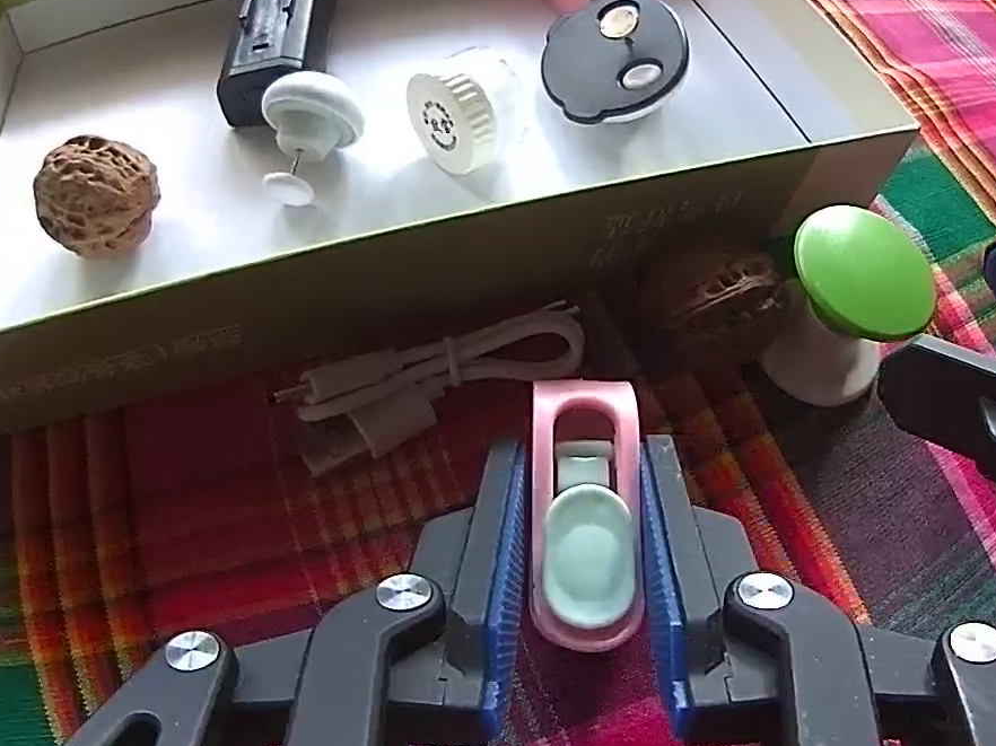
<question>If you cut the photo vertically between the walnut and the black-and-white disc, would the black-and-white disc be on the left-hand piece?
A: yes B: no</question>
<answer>B</answer>
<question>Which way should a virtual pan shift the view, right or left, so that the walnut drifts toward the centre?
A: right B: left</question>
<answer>B</answer>
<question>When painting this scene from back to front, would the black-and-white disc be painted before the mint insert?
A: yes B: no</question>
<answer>A</answer>
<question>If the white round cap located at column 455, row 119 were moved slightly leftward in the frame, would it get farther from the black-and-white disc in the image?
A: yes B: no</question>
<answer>A</answer>
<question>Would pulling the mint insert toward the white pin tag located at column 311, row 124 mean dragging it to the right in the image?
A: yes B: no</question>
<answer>B</answer>
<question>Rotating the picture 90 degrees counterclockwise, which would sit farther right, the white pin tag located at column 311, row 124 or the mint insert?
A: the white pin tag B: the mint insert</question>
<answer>B</answer>
